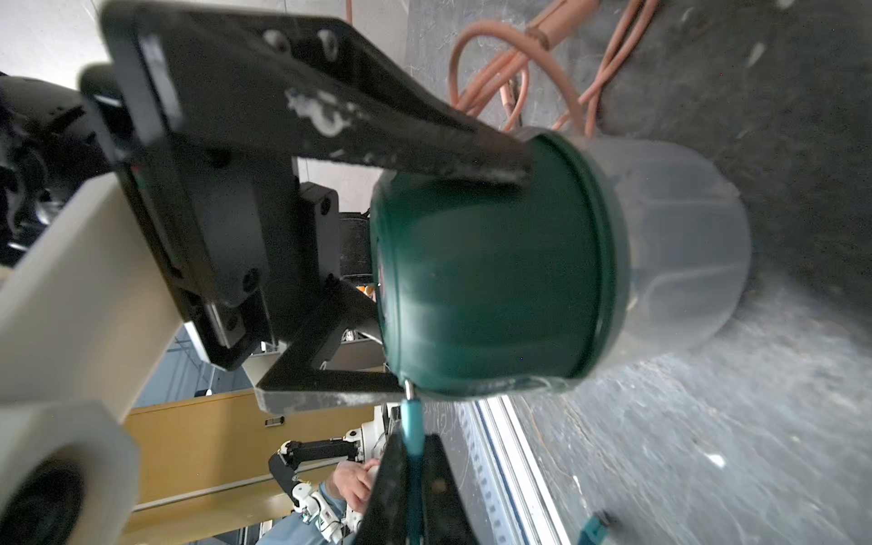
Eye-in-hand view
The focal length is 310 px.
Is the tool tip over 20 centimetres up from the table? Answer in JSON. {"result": false}
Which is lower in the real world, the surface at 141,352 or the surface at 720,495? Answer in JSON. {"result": "surface at 720,495"}
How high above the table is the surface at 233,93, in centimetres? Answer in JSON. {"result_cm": 14.6}
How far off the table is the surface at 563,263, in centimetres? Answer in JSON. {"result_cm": 7.2}
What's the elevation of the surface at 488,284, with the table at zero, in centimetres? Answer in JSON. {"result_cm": 9.3}
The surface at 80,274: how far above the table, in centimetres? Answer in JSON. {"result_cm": 18.9}
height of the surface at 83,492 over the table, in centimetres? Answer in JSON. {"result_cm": 18.1}
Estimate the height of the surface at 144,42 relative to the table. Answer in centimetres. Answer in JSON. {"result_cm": 15.9}
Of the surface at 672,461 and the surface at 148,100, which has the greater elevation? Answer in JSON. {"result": "surface at 148,100"}
